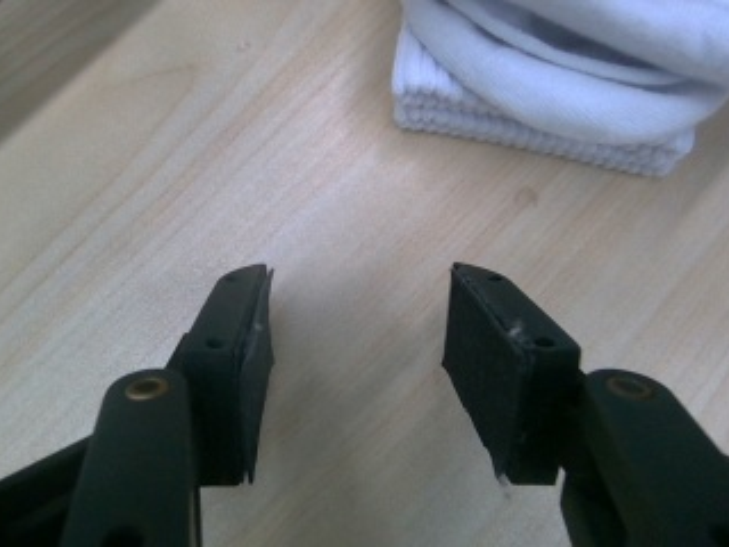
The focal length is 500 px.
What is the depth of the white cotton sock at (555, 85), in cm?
11.2
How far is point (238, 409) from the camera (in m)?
0.072
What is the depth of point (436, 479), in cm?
11.4
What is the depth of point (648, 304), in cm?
12.4
